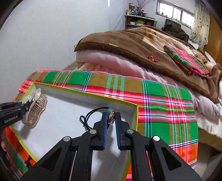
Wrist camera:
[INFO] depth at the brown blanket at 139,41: 0.39 metres
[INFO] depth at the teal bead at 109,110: 0.13 metres
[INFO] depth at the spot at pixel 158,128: 0.13 metres
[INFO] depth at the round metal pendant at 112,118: 0.12 metres
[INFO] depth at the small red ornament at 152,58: 0.33 metres
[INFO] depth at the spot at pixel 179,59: 0.33 metres
